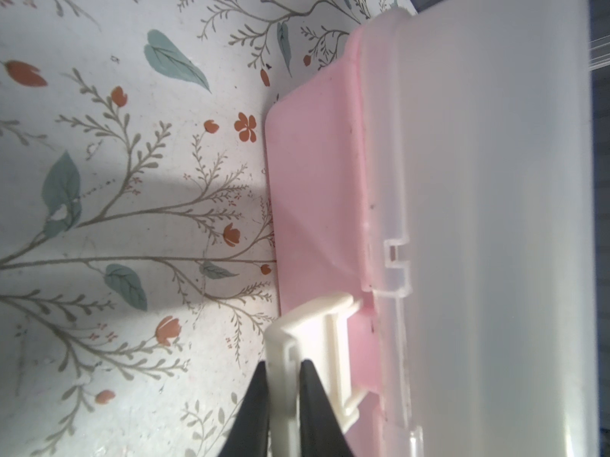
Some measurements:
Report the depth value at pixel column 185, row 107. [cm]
roughly 12.3 cm
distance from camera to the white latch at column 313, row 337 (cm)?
roughly 9.2 cm
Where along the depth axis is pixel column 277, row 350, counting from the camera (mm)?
roughly 80 mm
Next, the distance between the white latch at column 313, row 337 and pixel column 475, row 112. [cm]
roughly 8.8 cm
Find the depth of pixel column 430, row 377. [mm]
roughly 99 mm
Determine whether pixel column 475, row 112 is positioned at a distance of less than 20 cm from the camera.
yes
